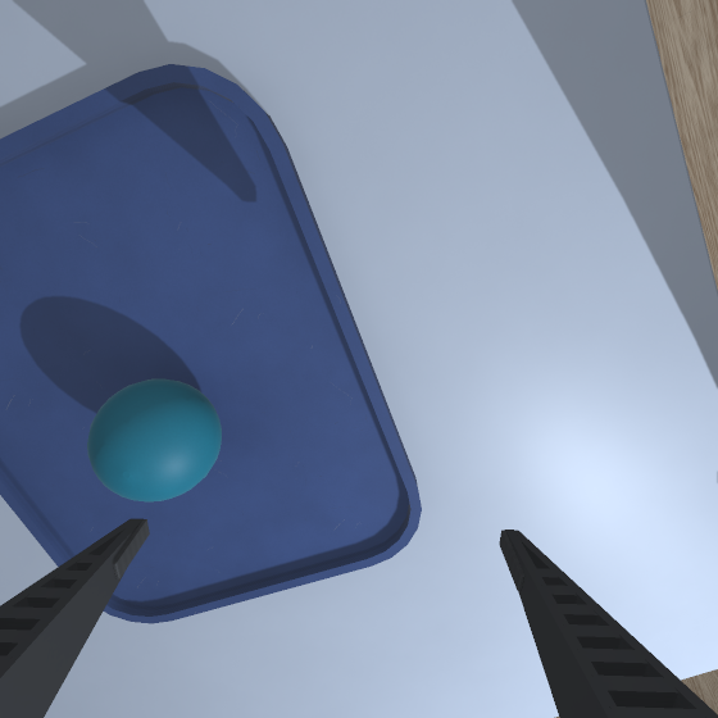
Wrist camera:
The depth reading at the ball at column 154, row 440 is 17.1 cm.
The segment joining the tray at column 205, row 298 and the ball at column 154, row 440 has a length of 7.1 cm.
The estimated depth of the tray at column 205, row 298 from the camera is 20.2 cm.
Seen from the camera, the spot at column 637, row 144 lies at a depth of 17.9 cm.
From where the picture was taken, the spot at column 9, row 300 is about 20.4 cm away.
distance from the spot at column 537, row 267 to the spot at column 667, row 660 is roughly 29.7 cm
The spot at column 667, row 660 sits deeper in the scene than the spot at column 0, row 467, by 5.3 cm.
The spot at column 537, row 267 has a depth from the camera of 19.8 cm.
